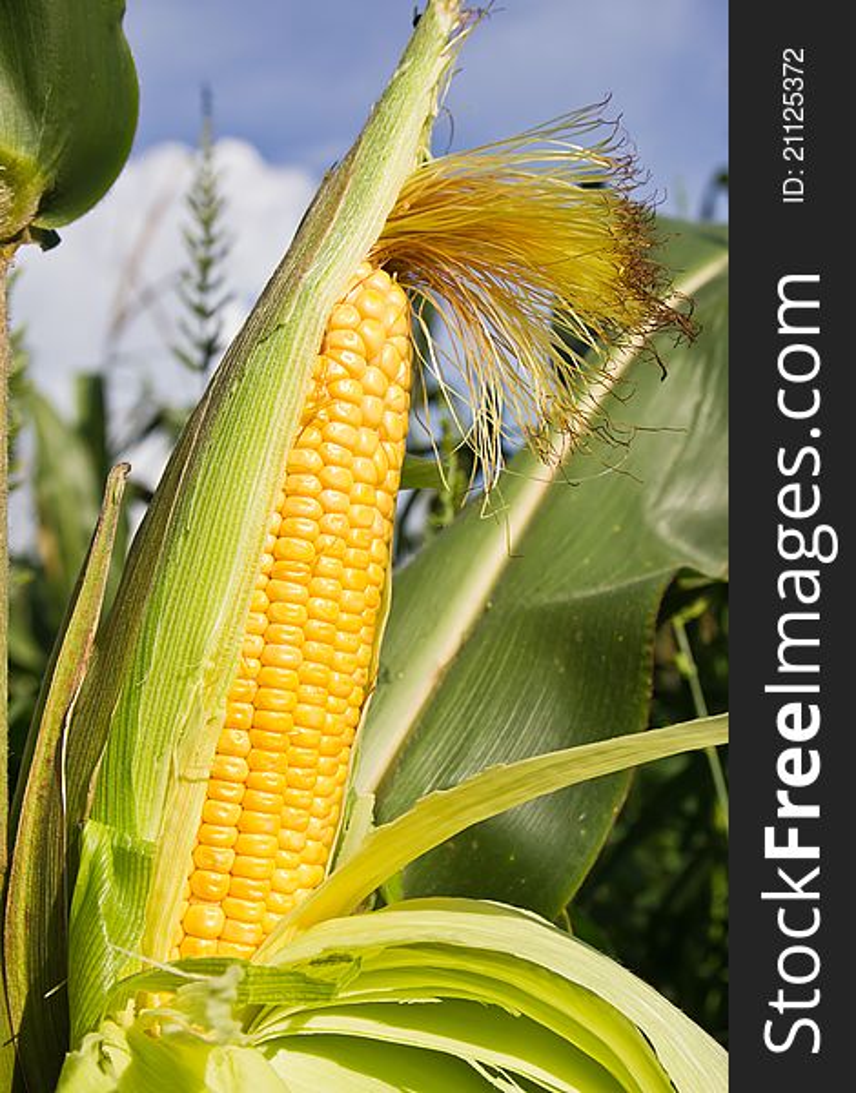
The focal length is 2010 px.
(1) open gripper how much for the green leaf at (552, 612) (centimeters)? Use a full sentence.
Solution: The span of the green leaf at (552, 612) from edge to edge is 7.6cm.
(2) Give me the range from the camera to the green leaf at (552, 612). (in centimeters) Use a full sentence.
Solution: The green leaf at (552, 612) appears at a camera distance of 61.5cm.
